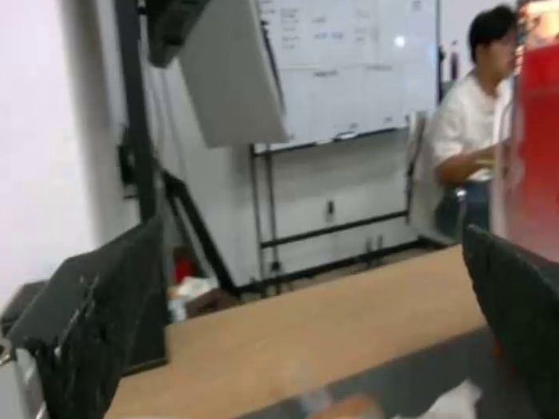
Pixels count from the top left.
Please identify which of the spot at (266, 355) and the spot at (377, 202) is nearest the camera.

The spot at (266, 355).

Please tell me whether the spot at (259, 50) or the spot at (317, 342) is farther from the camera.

The spot at (259, 50).

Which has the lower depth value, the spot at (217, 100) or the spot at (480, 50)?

The spot at (217, 100).

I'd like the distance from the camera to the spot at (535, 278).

0.09 m.

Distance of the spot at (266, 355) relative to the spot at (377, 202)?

3.13 m.

